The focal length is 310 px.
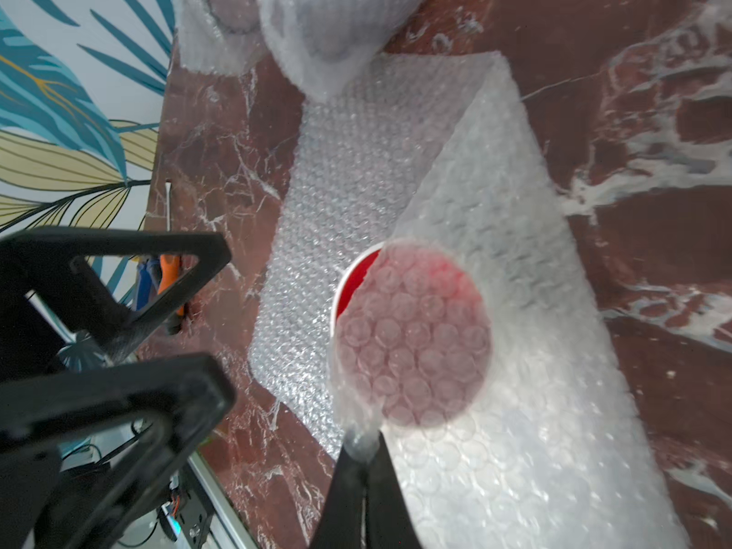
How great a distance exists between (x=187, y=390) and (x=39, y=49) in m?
0.59

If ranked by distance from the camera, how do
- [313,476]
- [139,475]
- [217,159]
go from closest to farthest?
[139,475] → [313,476] → [217,159]

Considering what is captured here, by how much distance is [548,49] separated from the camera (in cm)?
18.0

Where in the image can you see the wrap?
[411, 333]

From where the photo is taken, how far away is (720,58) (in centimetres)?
14.2

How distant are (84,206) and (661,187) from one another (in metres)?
0.70

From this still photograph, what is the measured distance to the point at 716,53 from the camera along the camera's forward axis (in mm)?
143

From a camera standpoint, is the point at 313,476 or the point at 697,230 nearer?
the point at 697,230

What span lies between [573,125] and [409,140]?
0.10 meters

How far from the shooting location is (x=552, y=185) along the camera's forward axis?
180mm

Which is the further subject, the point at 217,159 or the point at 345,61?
the point at 217,159

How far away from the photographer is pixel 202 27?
245 millimetres

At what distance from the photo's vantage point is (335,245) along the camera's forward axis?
0.27 metres

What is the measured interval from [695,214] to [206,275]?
23.9cm

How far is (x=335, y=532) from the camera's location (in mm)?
61

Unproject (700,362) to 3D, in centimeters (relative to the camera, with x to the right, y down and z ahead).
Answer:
(15.8, 3.8, 14.8)

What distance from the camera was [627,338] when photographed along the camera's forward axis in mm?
163

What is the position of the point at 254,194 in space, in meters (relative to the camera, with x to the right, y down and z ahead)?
(-0.124, -0.083, 0.339)
